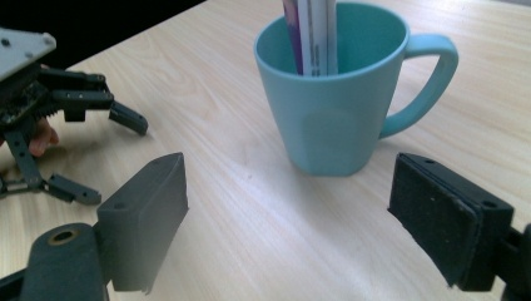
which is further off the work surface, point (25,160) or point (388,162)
point (25,160)
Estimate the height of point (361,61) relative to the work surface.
~6.2 centimeters
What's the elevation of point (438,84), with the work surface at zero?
~6.3 centimeters
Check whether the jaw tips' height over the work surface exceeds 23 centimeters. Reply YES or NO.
NO
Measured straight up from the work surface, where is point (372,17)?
~9.3 centimeters
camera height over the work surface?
~18.4 centimeters
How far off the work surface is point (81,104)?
~5.2 centimeters
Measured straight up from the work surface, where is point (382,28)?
~8.9 centimeters
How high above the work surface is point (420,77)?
~0.0 centimeters
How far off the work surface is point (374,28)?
~8.7 centimeters
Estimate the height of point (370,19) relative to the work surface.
~9.2 centimeters
